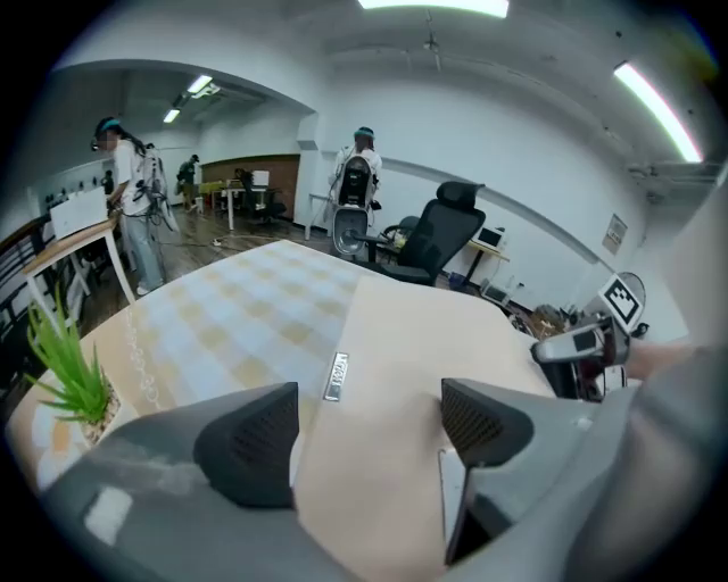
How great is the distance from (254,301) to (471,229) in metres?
0.905

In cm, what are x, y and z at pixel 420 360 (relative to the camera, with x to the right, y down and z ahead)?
(3.6, 4.6, 11.5)

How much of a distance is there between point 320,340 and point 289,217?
11.820 feet

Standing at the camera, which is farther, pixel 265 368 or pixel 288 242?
pixel 288 242

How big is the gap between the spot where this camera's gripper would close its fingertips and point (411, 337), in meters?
0.037

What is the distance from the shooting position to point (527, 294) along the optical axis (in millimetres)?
2122

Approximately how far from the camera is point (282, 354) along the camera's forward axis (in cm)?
16.9

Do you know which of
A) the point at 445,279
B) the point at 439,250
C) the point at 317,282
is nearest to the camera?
the point at 317,282

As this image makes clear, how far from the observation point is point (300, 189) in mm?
2643

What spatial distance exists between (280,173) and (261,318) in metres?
3.768

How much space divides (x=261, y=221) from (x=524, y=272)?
4.391 metres

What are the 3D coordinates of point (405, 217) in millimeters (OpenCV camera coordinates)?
(521, -1160, 2370)

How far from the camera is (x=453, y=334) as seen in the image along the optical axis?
0.134m

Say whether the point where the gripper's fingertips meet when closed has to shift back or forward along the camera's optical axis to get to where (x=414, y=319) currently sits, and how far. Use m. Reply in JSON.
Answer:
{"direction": "forward", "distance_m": 0.030}

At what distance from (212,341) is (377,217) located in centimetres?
269.6

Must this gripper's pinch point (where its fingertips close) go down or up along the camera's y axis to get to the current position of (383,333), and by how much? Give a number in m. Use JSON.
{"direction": "up", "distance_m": 0.025}

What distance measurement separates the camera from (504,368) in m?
0.118

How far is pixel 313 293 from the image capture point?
0.268m

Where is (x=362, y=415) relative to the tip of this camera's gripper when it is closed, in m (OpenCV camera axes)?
(-0.013, 0.024, -0.011)

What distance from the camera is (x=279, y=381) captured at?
143 mm

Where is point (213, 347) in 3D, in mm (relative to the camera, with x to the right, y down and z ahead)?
(-172, 56, 146)

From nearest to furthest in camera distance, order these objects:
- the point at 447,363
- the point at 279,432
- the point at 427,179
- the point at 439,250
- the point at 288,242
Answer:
the point at 279,432 → the point at 447,363 → the point at 288,242 → the point at 439,250 → the point at 427,179

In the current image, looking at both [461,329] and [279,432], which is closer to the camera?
[279,432]

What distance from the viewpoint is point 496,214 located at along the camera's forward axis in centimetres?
186.5

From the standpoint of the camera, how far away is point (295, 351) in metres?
0.176

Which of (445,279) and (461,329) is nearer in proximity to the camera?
(461,329)

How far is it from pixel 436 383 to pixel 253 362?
171 millimetres
